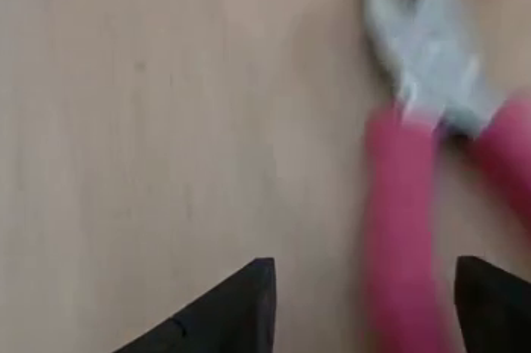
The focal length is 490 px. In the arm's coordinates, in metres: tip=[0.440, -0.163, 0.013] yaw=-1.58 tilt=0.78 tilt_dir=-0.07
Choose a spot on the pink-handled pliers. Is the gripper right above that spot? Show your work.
Pink-handled pliers: at (402, 205)
Going straight down, the gripper lands at: (363, 282)
Gap right in the picture: about 0.010 m
Gap up in the picture: about 0.017 m
Picture right, in the arm's axes = (cos(yaw), sin(yaw)) = (cos(-1.58), sin(-1.58)) = (-0.009, -1.000)
Picture up, in the arm's axes = (-sin(yaw), cos(yaw)) = (1.000, -0.009)
Move = gap right * picture right + gap up * picture up = 0.010 * (-0.009, -1.000) + 0.017 * (1.000, -0.009) = (0.017, -0.010) m
New position = tip + move = (0.440, -0.163) + (0.017, -0.010) = (0.457, -0.173) m
Length of the move = sqrt(0.017^2 + (-0.010)^2) = 0.01972 m
Lined up (within 0.02 m)? 0.01972 < 0.02, so yes
